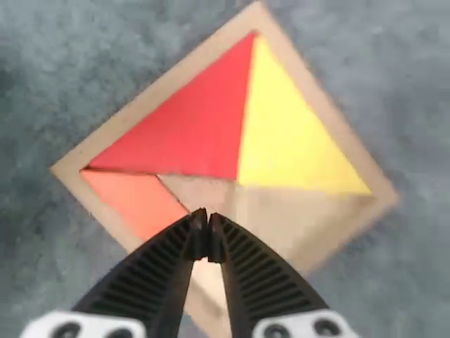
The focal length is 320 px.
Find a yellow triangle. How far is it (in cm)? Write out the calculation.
Position in the image: (288, 148)
Endpoints: (239, 167), (315, 114)
Apparent size = sqrt((315 - 239)^2 + (167 - 114)^2) = 93 px
True size: about 4.4 cm
Depth = focal length * true size / apparent size = 320 * 4.4 / 93 = 15.1 cm
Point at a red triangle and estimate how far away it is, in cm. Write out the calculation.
Position in the image: (190, 136)
Endpoints: (170, 98), (235, 178)
Apparent size = sqrt((235 - 170)^2 + (178 - 98)^2) = 103 px
True size: about 4.7 cm
Depth = focal length * true size / apparent size = 320 * 4.7 / 103 = 14.6 cm
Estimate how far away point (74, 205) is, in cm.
15.5
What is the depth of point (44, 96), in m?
0.146
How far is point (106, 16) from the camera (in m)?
0.144
